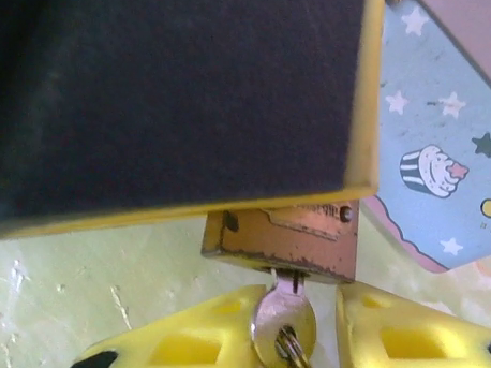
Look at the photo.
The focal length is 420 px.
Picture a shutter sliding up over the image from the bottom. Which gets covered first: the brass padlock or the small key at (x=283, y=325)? the small key
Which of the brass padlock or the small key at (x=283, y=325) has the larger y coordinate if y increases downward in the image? the small key
